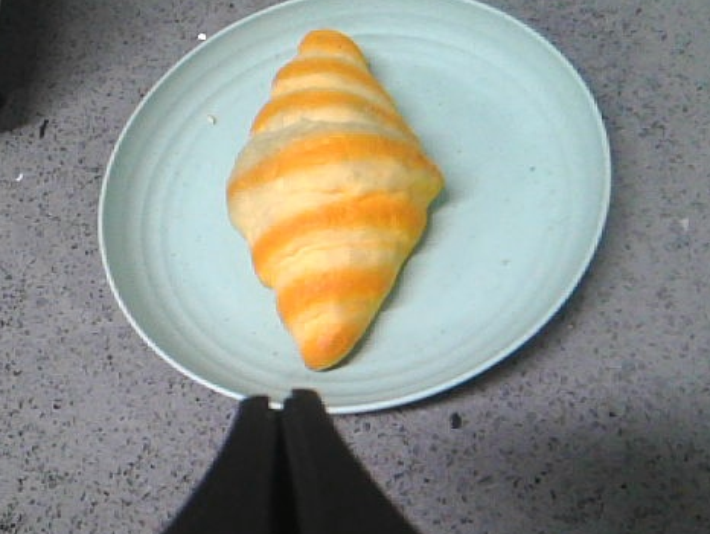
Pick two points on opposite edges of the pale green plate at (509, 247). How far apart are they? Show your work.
Real span ~ 19.6 cm
Opposite edges: (99, 199), (608, 199)
Span in the image = 608 - 99 = 509 px
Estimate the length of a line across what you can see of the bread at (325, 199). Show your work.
Real span ~ 7.8 cm
Opposite edges: (238, 156), (418, 246)
Span in the image = sqrt((418 - 238)**2 + (246 - 156)**2) = 201 px
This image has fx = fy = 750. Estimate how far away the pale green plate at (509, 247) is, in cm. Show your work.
Depth = focal length * real span / span in the image = 750 * 19.6 / 509 = 28.9 cm
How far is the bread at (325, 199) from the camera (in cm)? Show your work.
Depth = focal length * real span / span in the image = 750 * 7.8 / 201 = 29.1 cm
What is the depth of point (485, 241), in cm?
29.3
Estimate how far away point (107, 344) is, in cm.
31.0
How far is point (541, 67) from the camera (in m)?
0.308
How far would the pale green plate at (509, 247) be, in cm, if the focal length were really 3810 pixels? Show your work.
Depth = focal length * real span / span in the image = 3810 * 19.6 / 509 = 146.7 cm
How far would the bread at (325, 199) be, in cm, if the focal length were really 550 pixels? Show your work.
Depth = focal length * real span / span in the image = 550 * 7.8 / 201 = 21.3 cm
